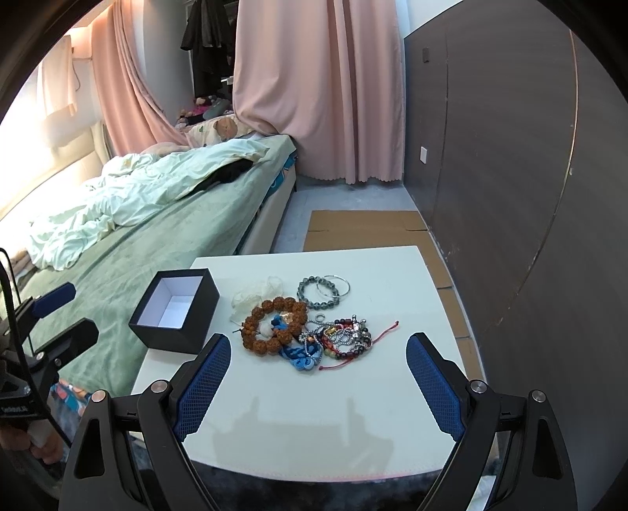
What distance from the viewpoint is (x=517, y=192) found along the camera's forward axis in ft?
1.493

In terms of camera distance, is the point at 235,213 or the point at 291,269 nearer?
the point at 291,269

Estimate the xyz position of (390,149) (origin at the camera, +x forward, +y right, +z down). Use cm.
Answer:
(146.9, 50.5, -83.1)

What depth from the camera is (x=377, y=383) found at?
0.806 feet

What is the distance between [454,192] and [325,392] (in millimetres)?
965

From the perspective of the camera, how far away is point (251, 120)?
1347 mm

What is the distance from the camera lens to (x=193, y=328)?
0.911ft

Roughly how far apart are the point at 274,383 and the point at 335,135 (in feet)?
5.294

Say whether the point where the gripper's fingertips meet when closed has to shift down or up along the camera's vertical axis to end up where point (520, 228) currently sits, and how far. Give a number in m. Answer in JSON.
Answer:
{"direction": "up", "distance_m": 0.147}

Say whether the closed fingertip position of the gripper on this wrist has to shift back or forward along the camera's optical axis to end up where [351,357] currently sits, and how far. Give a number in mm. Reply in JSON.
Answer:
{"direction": "forward", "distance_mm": 143}

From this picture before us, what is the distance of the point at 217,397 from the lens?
24.2 centimetres

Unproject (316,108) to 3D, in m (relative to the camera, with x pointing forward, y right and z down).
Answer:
(1.302, -0.009, -1.037)

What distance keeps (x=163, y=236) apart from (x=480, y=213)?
986 mm

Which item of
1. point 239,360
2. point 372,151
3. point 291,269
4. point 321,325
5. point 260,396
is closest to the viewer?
point 260,396

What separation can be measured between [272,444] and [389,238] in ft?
3.721

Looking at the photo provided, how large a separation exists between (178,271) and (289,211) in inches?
48.21

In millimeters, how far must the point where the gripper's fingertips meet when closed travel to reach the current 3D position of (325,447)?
156

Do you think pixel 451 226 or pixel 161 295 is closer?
pixel 161 295

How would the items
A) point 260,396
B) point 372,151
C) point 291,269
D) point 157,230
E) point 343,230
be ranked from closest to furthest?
point 260,396 < point 291,269 < point 157,230 < point 343,230 < point 372,151

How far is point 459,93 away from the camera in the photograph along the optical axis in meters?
0.627

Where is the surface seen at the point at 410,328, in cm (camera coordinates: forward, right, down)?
(29.4, 12.1, 7.5)

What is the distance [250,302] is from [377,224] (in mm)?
1089

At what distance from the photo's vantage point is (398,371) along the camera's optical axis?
25.2 centimetres

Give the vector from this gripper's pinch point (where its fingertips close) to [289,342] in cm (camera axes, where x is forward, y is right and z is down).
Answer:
(15.2, -3.5, 4.9)

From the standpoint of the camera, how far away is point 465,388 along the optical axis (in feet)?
0.213

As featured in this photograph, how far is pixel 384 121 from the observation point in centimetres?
133.9
